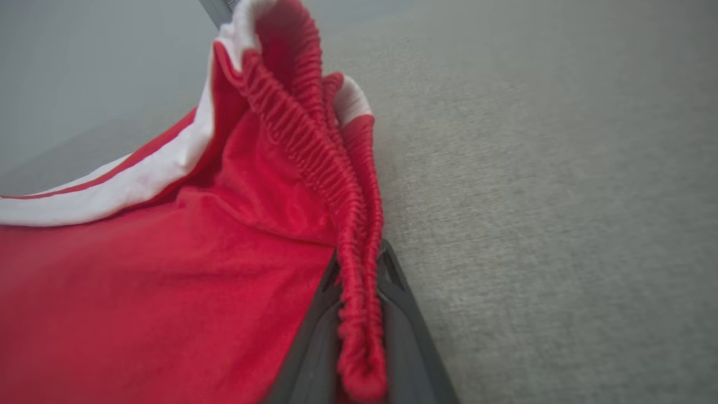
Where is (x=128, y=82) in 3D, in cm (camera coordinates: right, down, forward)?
(-48.1, -25.0, 58.4)

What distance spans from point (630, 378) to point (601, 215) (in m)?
0.05

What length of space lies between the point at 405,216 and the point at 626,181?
0.08m

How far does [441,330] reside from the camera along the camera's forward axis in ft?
0.27

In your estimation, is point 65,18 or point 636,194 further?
point 65,18

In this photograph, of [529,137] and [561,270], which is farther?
[529,137]

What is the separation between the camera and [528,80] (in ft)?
0.46

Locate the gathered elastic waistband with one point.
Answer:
[314, 150]

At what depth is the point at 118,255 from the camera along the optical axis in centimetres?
13.6

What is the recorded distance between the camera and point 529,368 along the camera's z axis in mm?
71

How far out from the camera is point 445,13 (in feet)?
0.72

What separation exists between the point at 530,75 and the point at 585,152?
5.6 centimetres

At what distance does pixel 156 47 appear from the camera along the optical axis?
0.54 meters

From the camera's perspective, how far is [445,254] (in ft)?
0.31

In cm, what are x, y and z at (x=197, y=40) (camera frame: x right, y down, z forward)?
(-30.1, -30.0, 53.3)

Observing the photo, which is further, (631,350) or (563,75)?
(563,75)

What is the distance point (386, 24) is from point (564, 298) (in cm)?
24.2

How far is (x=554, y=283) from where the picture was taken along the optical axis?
81 millimetres
